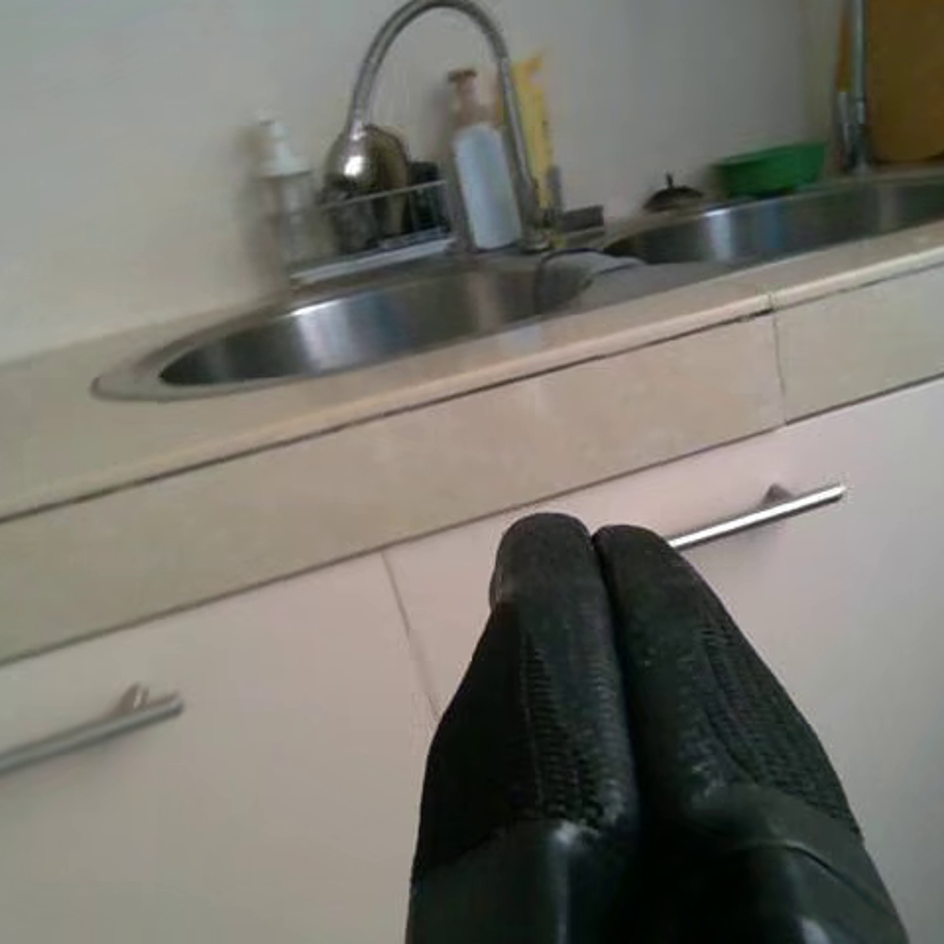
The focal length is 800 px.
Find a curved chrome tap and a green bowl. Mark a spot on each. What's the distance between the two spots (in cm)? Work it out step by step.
Curved chrome tap: pixel (364, 85), depth ≈ 66.8 cm
Green bowl: pixel (773, 170), depth ≈ 88.5 cm
Gap across the image ≈ 40.7 cm
Depth gap = 88.5 − 66.8 = 21.7 cm
Distance = √(gap across the image² + depth gap²) = √(40.7² + 21.7²) = 46.1 cm
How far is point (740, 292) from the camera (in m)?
0.455
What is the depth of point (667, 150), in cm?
95.2
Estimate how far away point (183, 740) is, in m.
0.426
